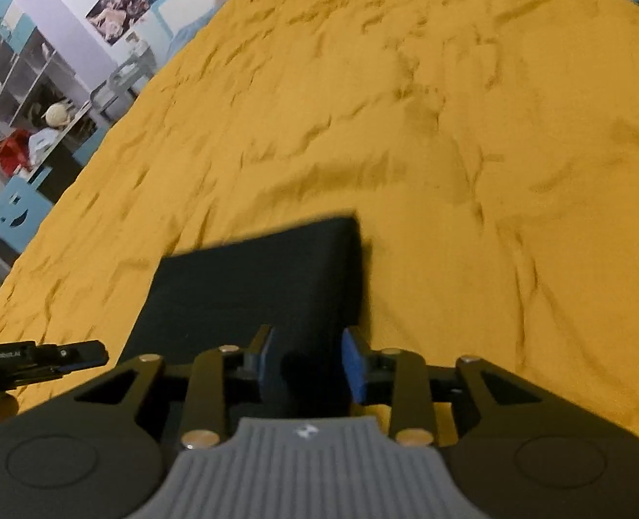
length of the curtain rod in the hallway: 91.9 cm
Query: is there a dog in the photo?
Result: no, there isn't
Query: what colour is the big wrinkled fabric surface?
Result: mustard yellow
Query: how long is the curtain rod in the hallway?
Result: 91.9 cm
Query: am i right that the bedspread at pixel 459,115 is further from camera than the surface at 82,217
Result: no
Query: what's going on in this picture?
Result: a gripper is reaching toward a folded black cloth-like item lying on a wrinkled yellow bedspread, with some shelves and furniture in the background.
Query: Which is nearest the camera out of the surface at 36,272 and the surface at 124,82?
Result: The surface at 36,272 is closer.
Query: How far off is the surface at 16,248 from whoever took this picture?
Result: 170.6 cm, roughly.
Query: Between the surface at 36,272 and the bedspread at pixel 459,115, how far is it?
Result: Straight line: 91.7 cm.
